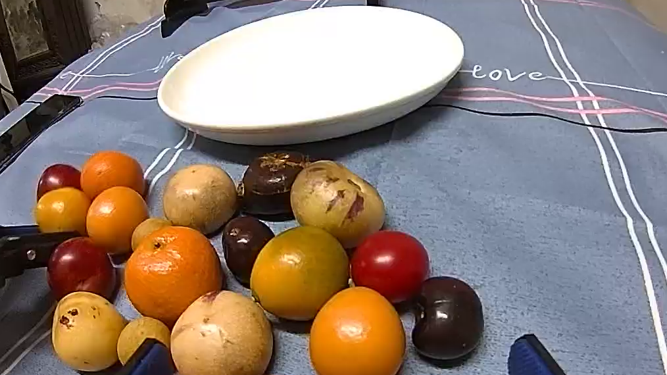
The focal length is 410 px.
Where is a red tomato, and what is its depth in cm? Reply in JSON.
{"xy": [389, 262], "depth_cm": 15.6}
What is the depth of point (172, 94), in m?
0.306
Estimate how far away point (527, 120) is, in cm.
25.6
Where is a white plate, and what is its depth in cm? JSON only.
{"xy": [305, 75], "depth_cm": 33.8}
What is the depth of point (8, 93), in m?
1.506
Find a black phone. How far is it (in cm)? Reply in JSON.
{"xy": [2, 152], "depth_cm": 34.1}
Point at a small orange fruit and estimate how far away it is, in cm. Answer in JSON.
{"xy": [356, 334], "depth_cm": 13.1}
